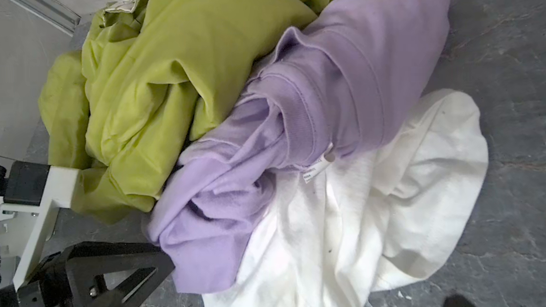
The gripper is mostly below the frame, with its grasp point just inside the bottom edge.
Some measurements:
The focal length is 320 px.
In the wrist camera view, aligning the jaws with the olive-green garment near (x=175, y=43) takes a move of 6.6 centimeters to the left and 3.9 centimeters up.
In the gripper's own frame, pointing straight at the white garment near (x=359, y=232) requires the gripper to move down.
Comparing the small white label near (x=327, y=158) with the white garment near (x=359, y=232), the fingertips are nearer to the small white label.
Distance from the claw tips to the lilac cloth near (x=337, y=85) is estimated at 12.8 centimeters.
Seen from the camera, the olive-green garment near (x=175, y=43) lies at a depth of 20.1 centimeters.
